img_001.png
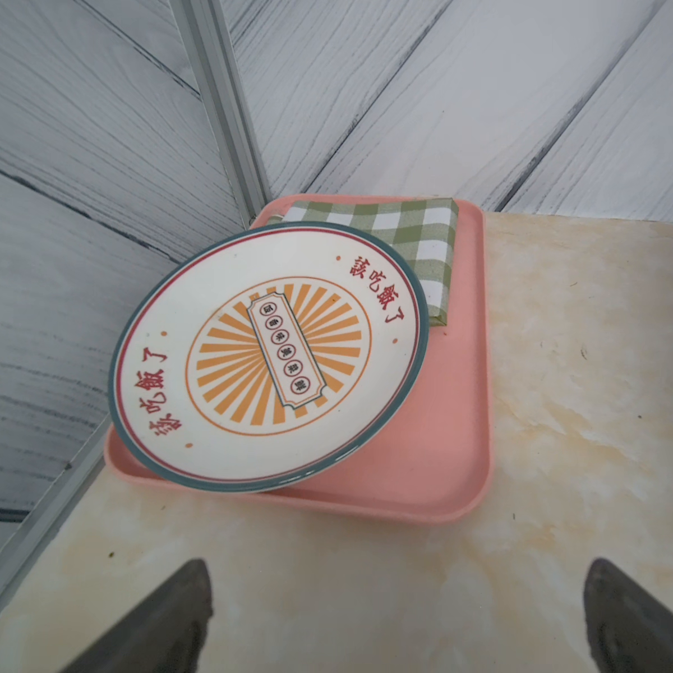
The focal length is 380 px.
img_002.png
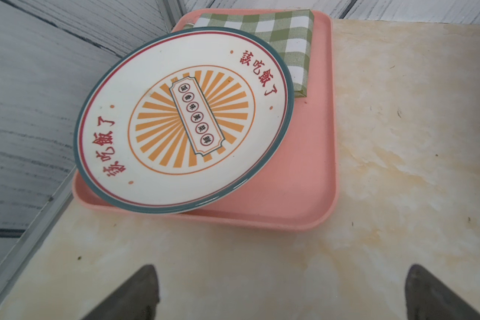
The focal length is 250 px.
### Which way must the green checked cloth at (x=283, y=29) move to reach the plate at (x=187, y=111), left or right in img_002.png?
left

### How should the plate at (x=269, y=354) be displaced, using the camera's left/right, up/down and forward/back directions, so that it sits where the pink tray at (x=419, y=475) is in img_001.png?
9.5 cm to the right, 6.1 cm down, 4.7 cm back

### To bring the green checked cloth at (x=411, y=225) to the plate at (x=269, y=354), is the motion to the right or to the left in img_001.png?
left

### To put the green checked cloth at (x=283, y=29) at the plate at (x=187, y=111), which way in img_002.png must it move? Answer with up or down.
down

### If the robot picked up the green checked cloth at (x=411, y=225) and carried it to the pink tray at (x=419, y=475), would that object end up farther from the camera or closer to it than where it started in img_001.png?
closer

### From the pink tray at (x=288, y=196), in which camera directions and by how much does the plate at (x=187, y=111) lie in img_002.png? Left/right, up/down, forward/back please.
9.7 cm to the left, 6.7 cm up, 4.6 cm forward

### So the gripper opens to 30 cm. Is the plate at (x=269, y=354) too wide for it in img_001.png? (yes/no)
no

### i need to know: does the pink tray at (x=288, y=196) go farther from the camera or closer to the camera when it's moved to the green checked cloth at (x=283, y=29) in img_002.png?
farther

